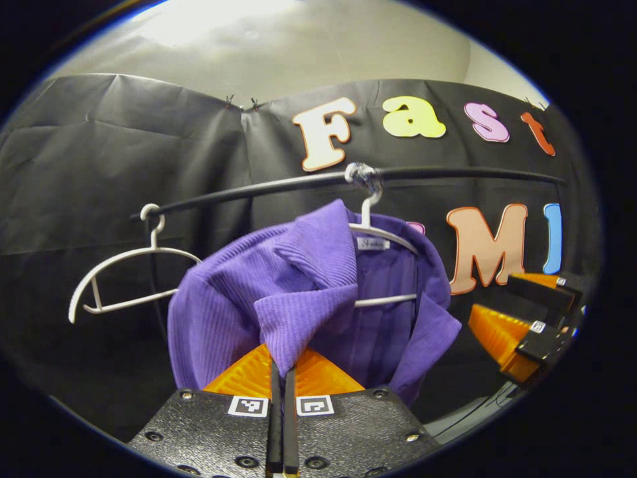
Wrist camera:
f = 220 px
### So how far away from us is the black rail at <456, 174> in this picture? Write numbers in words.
Twenty-three centimetres

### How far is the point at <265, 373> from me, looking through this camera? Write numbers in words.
Nine centimetres

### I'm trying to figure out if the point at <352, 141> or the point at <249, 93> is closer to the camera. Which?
The point at <352, 141>

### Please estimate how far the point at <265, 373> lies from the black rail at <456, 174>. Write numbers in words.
Thirty-one centimetres

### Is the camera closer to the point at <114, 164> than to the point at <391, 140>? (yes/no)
Yes

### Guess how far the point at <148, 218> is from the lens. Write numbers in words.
Twenty-eight centimetres

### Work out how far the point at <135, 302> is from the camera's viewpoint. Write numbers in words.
Twenty-three centimetres

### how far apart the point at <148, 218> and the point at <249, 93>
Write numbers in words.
One hundred four centimetres

